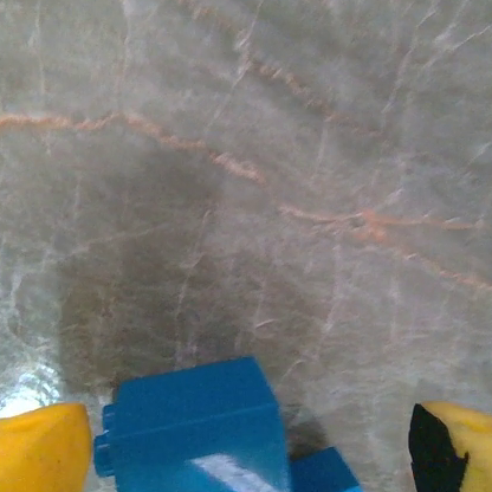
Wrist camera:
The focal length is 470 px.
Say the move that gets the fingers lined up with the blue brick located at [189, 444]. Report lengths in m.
0.012 meters left, then 0.010 meters down

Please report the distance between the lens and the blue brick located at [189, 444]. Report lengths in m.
0.102 meters

